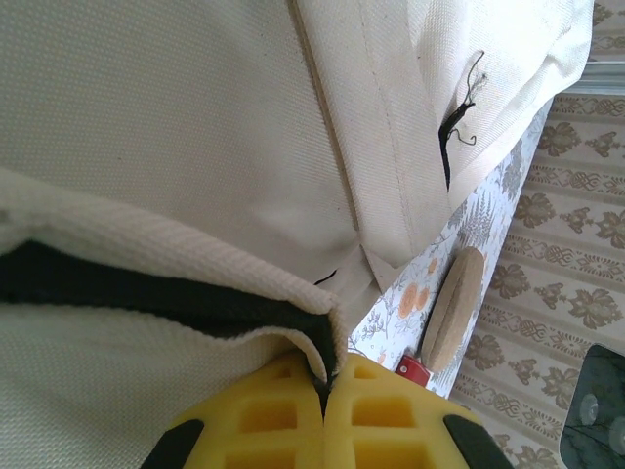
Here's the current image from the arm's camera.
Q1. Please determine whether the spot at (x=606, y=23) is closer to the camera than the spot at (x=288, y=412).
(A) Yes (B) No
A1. (B) No

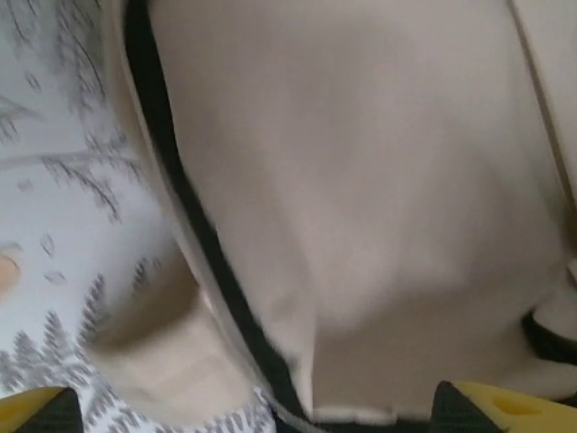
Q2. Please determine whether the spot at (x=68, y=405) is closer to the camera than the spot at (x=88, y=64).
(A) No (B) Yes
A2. (B) Yes

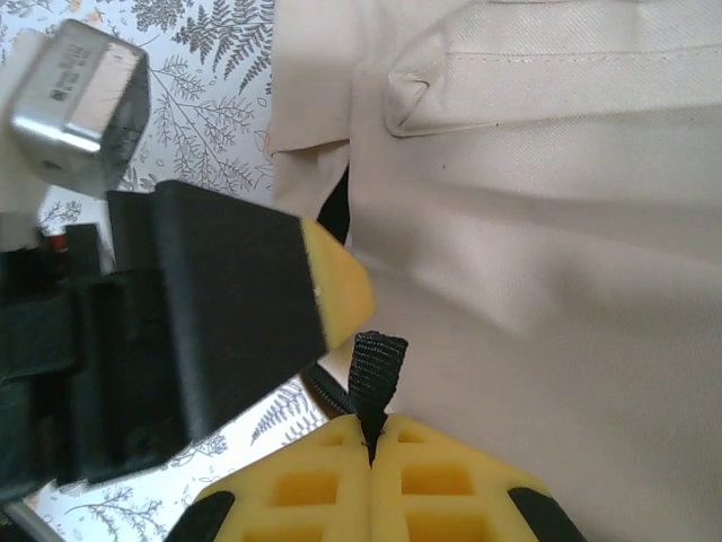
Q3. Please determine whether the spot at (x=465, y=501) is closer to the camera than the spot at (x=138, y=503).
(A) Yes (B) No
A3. (A) Yes

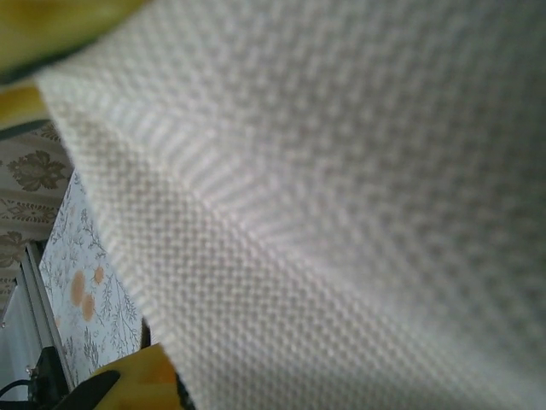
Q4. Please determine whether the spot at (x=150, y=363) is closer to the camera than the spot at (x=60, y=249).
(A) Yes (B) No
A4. (A) Yes

